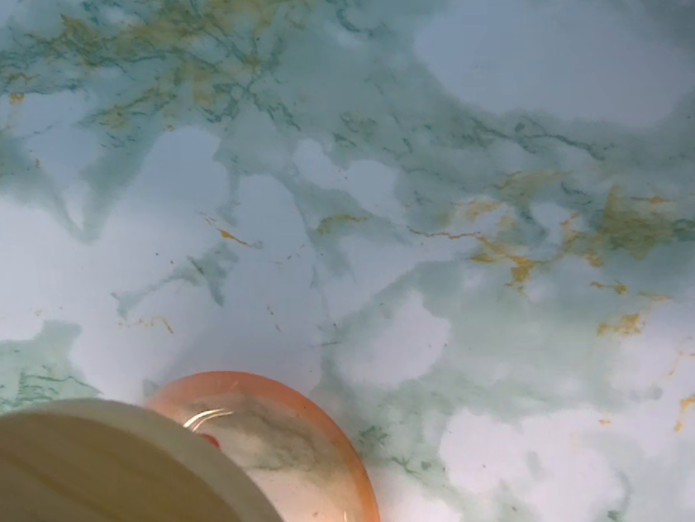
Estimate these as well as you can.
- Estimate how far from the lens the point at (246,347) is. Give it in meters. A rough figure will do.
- 0.20 meters
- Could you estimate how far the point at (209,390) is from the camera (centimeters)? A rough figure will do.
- 20 centimeters
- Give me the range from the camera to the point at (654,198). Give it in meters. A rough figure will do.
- 0.17 meters
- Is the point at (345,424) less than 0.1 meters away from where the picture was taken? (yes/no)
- No
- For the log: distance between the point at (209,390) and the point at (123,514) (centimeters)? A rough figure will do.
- 10 centimeters
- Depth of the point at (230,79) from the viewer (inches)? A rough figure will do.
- 8 inches
